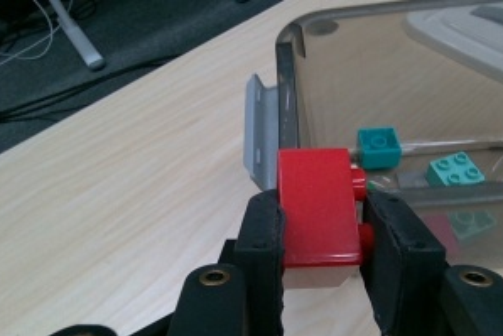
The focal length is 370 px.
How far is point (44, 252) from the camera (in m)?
0.32
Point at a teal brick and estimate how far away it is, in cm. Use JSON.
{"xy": [377, 139], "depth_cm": 31.9}
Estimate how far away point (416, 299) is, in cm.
7.7
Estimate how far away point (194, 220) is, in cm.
31.9
